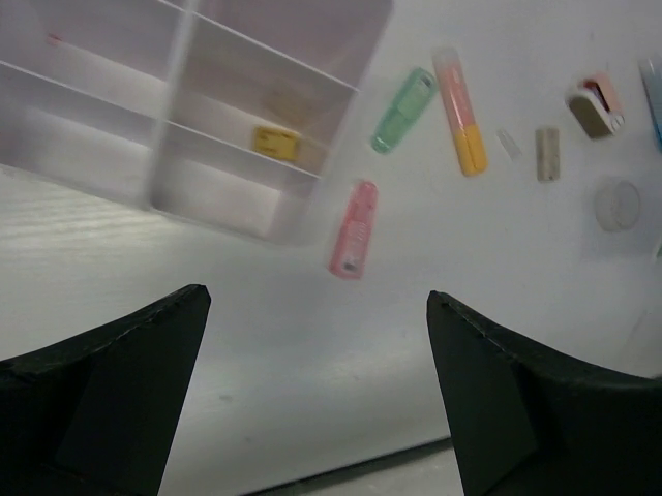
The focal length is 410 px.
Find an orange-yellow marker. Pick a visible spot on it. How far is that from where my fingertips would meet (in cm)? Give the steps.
Where the fingertips would meet: pixel (314, 297), depth ≈ 14.9 cm
Orange-yellow marker: pixel (470, 147), depth ≈ 37.3 cm
Forward = object depth - fingertip depth = 37.3 - 14.9 = 22.4 cm
Right of the fingertips ≈ 13.4 cm
Down from the fingertips ≈ -11.3 cm
Total distance = sqrt(forward^2 + right^2 + down^2) = sqrt(22.4^2 + 13.4^2 + (-11.3)^2) = 28.4 cm
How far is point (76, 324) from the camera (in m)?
0.287
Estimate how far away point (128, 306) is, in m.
0.298
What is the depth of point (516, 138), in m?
0.408
